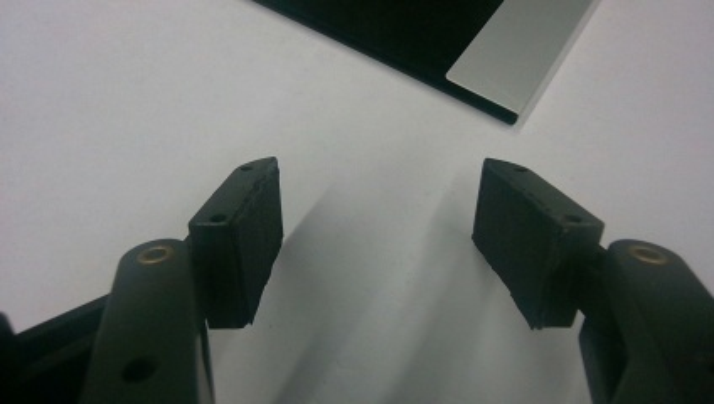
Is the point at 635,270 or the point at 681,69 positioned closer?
the point at 635,270

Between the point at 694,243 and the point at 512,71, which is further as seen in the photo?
the point at 512,71

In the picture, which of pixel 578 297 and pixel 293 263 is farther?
pixel 293 263

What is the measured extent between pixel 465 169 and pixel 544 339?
53 mm

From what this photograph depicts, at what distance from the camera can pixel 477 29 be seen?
144mm

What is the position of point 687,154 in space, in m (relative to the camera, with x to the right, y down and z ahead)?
(0.108, -0.015, 0.118)

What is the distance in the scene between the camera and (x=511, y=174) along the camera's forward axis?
0.289 feet

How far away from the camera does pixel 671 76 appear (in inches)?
5.20

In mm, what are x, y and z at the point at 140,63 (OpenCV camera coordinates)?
(-84, -54, 142)

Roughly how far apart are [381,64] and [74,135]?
113 millimetres

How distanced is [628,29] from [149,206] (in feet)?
0.620

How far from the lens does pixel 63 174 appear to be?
0.392 ft

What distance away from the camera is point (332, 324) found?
0.096 meters

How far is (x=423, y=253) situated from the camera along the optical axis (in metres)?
0.105

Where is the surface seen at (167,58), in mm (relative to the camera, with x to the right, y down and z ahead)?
(-74, -56, 143)

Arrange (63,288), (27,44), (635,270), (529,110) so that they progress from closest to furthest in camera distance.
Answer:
(635,270) → (63,288) → (529,110) → (27,44)

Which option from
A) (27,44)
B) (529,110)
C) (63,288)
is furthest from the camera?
(27,44)

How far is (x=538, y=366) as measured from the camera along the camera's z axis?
0.297ft

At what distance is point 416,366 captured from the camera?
0.299 ft

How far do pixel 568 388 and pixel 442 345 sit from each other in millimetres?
31

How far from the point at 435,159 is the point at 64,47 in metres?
0.154

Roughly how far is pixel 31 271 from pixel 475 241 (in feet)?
0.420

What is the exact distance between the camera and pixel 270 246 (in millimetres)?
84
